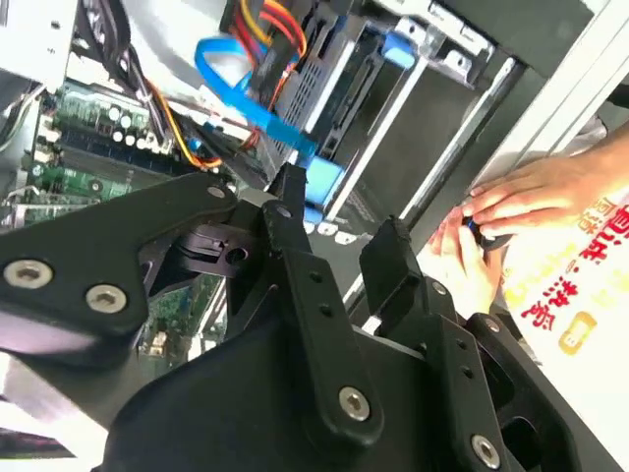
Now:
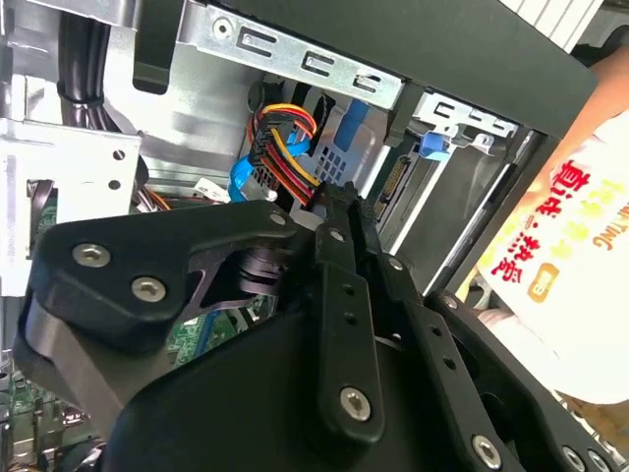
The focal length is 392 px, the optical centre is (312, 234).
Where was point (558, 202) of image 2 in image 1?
[604, 247]
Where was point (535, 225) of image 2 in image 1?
[575, 270]
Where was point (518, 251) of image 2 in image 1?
[554, 296]
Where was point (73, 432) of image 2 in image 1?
hidden
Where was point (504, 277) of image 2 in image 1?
[535, 322]
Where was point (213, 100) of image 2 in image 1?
hidden
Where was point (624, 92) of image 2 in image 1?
out of view
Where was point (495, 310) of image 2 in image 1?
hidden
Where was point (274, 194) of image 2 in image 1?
hidden
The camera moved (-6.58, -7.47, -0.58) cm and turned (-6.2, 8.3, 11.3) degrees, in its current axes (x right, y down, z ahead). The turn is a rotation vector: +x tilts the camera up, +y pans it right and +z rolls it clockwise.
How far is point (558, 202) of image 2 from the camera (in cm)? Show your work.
Match in image 1: (604, 247)
Lens distortion: small
Corrected for the turn = (604, 247) rotated by (6.2, -8.3, -11.3) degrees = (520, 158)
Parallax in y = 158 - 202 = -44 px
Pixels from centre = 158 - 234 = -76 px
Depth = (focal length × move down - pixels from centre × move ahead) / parallax = (392 × (-7.47) - (-76) × (-0.58)) / (-44) = (-2928.24 - 44.08) / (-44) = -2972.32 / (-44) = 67.6 cm
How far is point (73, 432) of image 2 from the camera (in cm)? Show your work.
Match in image 1: hidden, so can't triangulate
Depth by eye ≈ 35.6 cm
